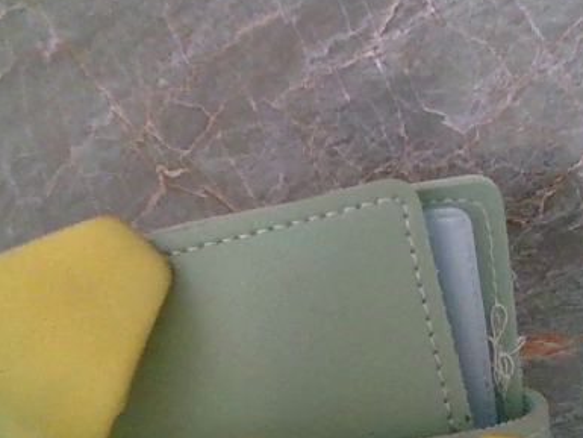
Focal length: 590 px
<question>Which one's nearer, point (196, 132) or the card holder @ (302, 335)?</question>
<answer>the card holder @ (302, 335)</answer>
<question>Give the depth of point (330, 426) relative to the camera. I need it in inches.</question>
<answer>~3.9 in</answer>
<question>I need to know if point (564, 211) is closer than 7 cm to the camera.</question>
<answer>nope</answer>
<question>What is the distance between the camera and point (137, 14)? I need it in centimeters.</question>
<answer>~19.7 cm</answer>
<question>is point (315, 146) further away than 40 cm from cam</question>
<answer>nope</answer>
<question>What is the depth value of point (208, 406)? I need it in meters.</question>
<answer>~0.102 m</answer>
